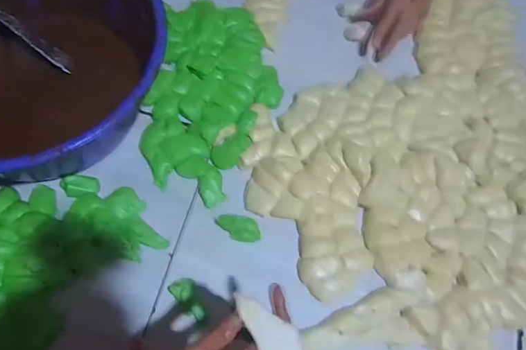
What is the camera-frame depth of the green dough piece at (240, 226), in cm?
57.3
